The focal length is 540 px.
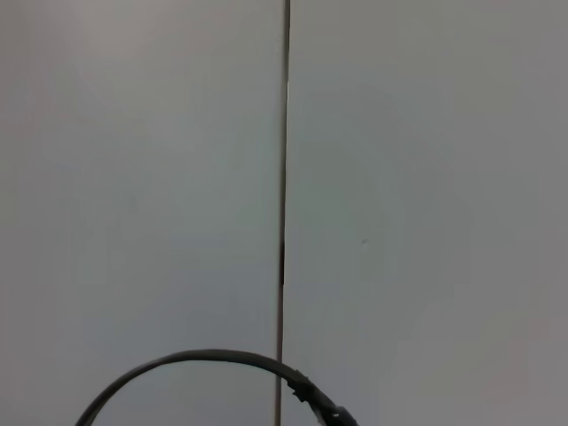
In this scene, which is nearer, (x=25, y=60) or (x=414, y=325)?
(x=414, y=325)

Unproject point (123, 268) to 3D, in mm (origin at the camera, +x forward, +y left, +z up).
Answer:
(530, 163, -53)

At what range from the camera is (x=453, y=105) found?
475 millimetres

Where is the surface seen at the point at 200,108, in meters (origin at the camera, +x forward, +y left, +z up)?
(0.530, 0.088, 0.104)

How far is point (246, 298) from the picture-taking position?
50.8 cm

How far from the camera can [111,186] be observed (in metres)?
0.538

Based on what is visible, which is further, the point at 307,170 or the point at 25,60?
the point at 25,60

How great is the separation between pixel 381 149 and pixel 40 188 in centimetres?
34.2

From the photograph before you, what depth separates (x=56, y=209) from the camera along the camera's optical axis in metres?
0.545

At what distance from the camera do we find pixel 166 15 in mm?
541

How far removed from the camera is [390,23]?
491 mm

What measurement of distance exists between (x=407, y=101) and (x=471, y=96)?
54mm

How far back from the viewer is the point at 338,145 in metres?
0.500

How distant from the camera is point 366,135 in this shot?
49.3 cm

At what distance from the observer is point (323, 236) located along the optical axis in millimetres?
495

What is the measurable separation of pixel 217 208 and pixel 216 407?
0.616 feet

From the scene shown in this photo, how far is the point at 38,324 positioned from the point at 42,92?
0.235 meters

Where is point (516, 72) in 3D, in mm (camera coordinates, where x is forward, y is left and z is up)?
(460, -192, 120)

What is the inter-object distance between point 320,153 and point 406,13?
0.478ft

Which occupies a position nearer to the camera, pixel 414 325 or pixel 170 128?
pixel 414 325

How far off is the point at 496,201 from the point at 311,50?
0.216 meters
